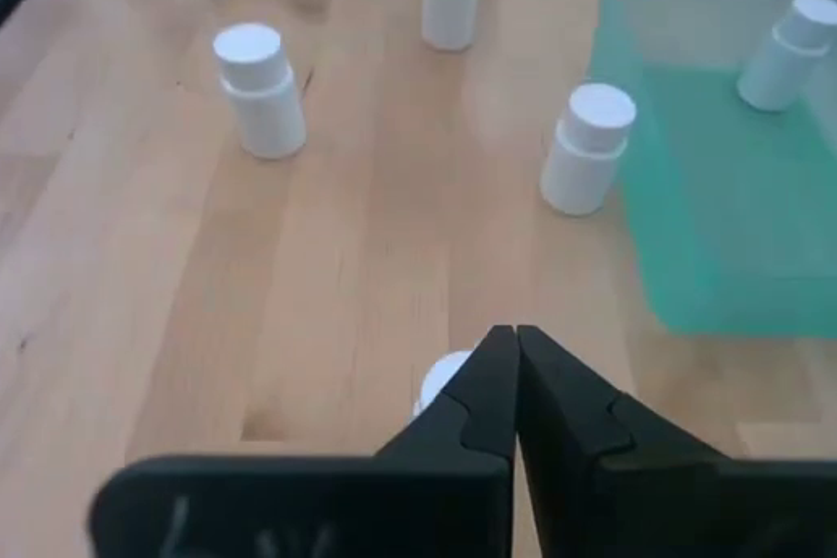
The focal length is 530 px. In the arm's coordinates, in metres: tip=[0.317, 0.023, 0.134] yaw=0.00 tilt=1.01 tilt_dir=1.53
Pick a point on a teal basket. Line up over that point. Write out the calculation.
Teal basket: pixel (805, 207)
Spot straight below the gripper: (461, 507)
Error right in the image ≈ 0.219 m
Error up in the image ≈ 0.181 m
Image right, in the arm's axes = (cos(yaw), sin(yaw)) = (cos(0.00), sin(0.00)) = (1.000, 0.000)
Image up, in the arm's axes = (-sin(yaw), cos(yaw)) = (0.000, 1.000)
Move = error right × image right + error up × image up = 0.219 × (1.000, 0.000) + 0.181 × (0.000, 1.000) = (0.219, 0.181) m
New position = tip + move = (0.317, 0.023) + (0.219, 0.181) = (0.536, 0.204) m
Length of the move = √(0.219² + 0.181²) = 0.284 m
Lined up to begin with (within 0.02 m)? 0.284 ≥ 0.02, so no
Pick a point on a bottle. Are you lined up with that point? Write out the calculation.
Bottle: pixel (596, 122)
Spot straight below the gripper: (461, 507)
Error right in the image ≈ 0.063 m
Error up in the image ≈ 0.167 m
Image right, in the arm's axes = (cos(yaw), sin(yaw)) = (cos(0.00), sin(0.00)) = (1.000, 0.000)
Image up, in the arm's axes = (-sin(yaw), cos(yaw)) = (0.000, 1.000)
Move = error right × image right + error up × image up = 0.063 × (1.000, 0.000) + 0.167 × (0.000, 1.000) = (0.063, 0.167) m
New position = tip + move = (0.317, 0.023) + (0.063, 0.167) = (0.380, 0.190) m
Length of the move = √(0.063² + 0.167²) = 0.178 m
Lined up (within 0.02 m)? 0.178 ≥ 0.02, so no
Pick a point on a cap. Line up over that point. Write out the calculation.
Cap: pixel (246, 42)
Spot straight below the gripper: (461, 507)
Error right in the image ≈ -0.119 m
Error up in the image ≈ 0.206 m
Image right, in the arm's axes = (cos(yaw), sin(yaw)) = (cos(0.00), sin(0.00)) = (1.000, 0.000)
Image up, in the arm's axes = (-sin(yaw), cos(yaw)) = (0.000, 1.000)
Move = error right × image right + error up × image up = -0.119 × (1.000, 0.000) + 0.206 × (0.000, 1.000) = (-0.119, 0.206) m
New position = tip + move = (0.317, 0.023) + (-0.119, 0.206) = (0.198, 0.229) m
Length of the move = √((-0.119)² + 0.206²) = 0.238 m
Lined up to begin with (within 0.02 m)? 0.238 ≥ 0.02, so no
